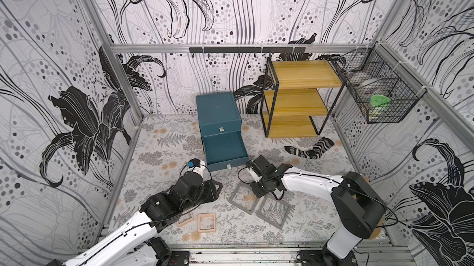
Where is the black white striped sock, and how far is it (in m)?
(323, 143), 1.073 m
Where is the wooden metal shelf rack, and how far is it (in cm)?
(299, 97), 108.4 cm
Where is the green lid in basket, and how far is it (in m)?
(375, 100), 0.809 m
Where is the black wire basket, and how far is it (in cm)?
(380, 89), 91.0 cm
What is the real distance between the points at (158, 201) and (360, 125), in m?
1.032
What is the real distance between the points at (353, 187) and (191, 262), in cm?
61.7
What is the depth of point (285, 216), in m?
0.855
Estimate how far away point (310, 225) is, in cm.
83.5
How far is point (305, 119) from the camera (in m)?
1.189
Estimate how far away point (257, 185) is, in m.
0.827
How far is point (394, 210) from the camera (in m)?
0.842
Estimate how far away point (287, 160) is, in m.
1.040
